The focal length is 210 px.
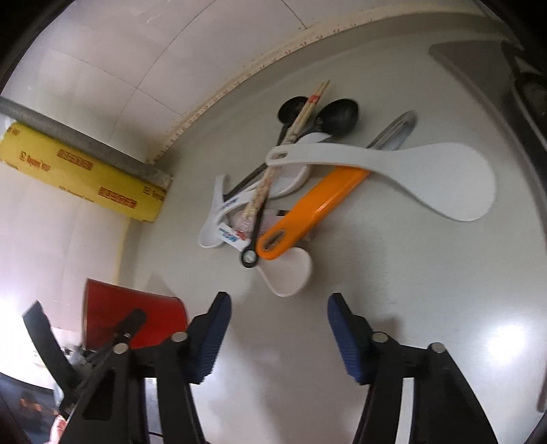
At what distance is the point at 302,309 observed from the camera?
0.160m

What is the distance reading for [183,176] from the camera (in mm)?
392

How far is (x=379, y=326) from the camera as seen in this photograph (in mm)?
121

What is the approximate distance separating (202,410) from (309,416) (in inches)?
6.22

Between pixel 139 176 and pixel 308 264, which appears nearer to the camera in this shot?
pixel 308 264

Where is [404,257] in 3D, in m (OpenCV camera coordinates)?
(0.087, 0.012, 0.124)

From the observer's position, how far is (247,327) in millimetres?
187

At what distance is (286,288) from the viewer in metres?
0.155

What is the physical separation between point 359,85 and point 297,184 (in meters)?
0.156

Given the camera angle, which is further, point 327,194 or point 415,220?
point 327,194

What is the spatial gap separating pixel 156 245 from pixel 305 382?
0.371 m

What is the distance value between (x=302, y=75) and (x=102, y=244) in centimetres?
53.5

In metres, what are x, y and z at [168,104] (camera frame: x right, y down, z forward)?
(-0.223, -0.276, 0.323)

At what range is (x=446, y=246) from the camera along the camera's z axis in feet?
0.351

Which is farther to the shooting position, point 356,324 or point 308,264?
point 308,264

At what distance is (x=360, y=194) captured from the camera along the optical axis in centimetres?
15.7

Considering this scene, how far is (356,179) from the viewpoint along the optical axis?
0.150m

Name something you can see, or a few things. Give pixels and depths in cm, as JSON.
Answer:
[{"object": "red metal cup", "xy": [157, 316], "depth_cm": 20.5}, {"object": "white ceramic spoon", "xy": [290, 275], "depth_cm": 15.9}]
